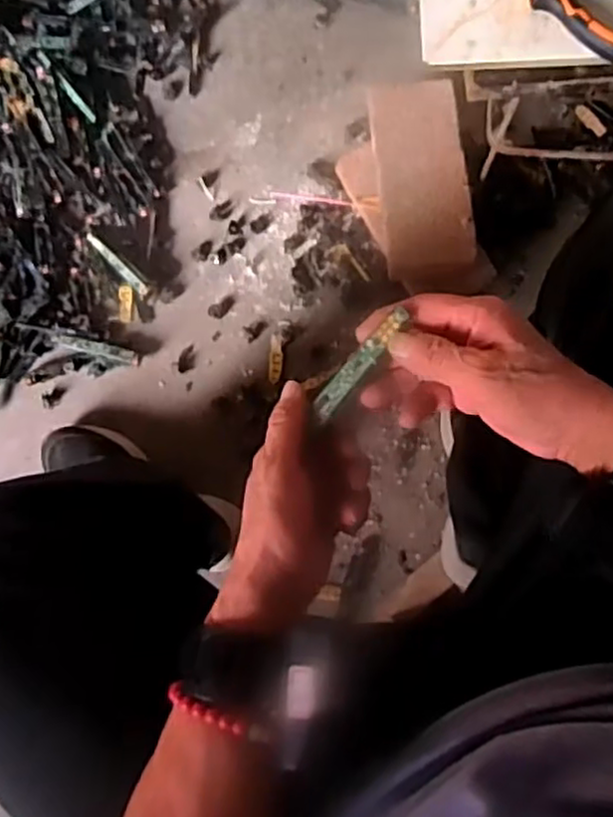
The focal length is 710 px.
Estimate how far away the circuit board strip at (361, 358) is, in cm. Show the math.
Opposite edges: (409, 315), (314, 421)
Real size ≈ 8.3 cm
Size in pixels = √((409 − 314)² + (421 − 315)²) = 142 px
Distance = focal length × real size / size in pixels = 710 × 8.3 / 142 = 41.5 cm
